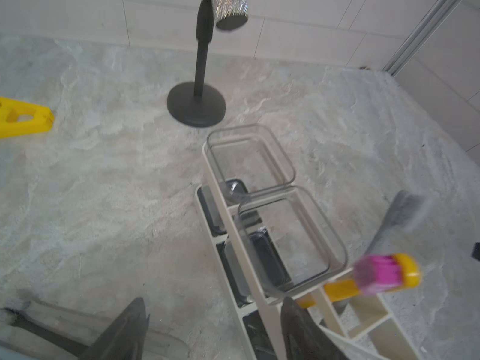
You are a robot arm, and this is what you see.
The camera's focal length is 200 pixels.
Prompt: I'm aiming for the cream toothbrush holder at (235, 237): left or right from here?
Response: That's right.

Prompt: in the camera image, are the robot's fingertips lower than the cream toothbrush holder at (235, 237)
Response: Yes.

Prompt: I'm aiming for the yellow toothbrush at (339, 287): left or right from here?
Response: That's right.

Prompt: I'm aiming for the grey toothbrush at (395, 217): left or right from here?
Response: That's right.

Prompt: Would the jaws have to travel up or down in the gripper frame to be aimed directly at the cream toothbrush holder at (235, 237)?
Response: You'd move down.

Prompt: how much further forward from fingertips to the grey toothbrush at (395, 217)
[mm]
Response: 43 millimetres forward.

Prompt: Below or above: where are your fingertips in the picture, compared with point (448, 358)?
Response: In the picture, the fingertips are above point (448, 358).

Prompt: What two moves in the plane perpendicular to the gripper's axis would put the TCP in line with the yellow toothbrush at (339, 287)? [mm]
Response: Go 85 millimetres right and 29 millimetres down.

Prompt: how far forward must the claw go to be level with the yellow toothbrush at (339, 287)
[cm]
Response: 3.1 centimetres along the approach axis.

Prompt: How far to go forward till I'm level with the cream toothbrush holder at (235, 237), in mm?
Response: 72 millimetres forward.

